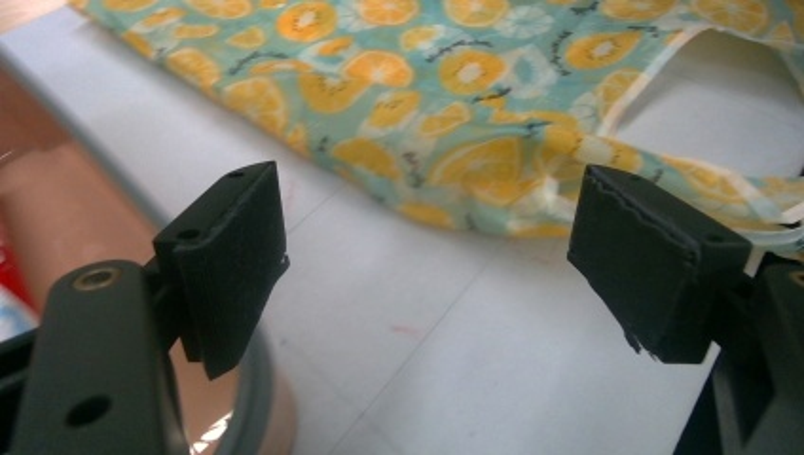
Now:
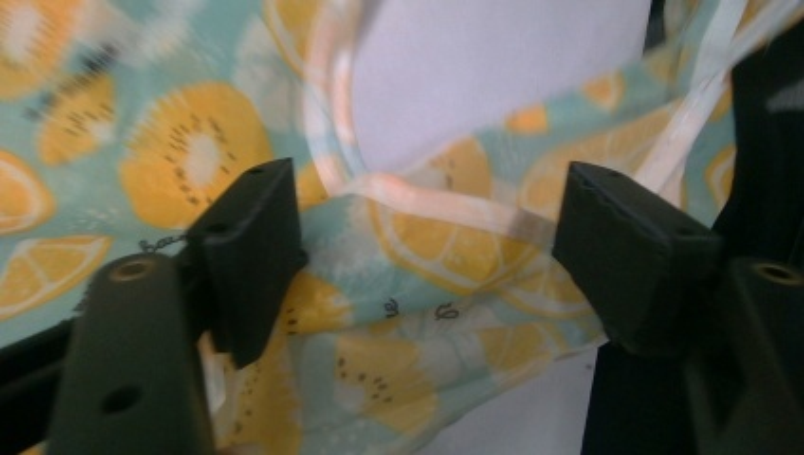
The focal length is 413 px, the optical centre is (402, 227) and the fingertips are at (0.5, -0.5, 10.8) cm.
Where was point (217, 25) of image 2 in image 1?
[560, 93]
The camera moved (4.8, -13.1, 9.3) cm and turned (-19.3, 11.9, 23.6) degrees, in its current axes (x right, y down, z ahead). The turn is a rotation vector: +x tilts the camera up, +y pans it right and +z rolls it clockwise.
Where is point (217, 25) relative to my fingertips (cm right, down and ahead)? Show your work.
Same point in image 1: (560, 93)
Lens distortion: small
Corrected for the turn = (560, 93) rotated by (19.3, -11.9, -23.6) degrees = (384, -120)
Parallax in x = 384 - 217 = 167 px
Pixels from centre = 384 - 402 = -18 px
Depth = (focal length * move right - pixels from centre * move ahead) / parallax = (413 * 4.8 - (-18) * 9.3) / 167 = (1982.4 - (-167.4)) / 167 = 2149.8 / 167 = 12.9 cm
Right of the camera = (x - centre x) * depth / focal length = (217 - 402) * 12.9 / 413 = -5.8 cm
Down from the camera = (y - centre y) * depth / focal length = (25 - 227) * 12.9 / 413 = -6.3 cm
Offset = (right, down, depth) - fingertips = (-5.8, -6.3, 12.9) - (0.5, -0.5, 10.8) = (-6.3, -5.8, 2.1) cm
Between the fingers? no
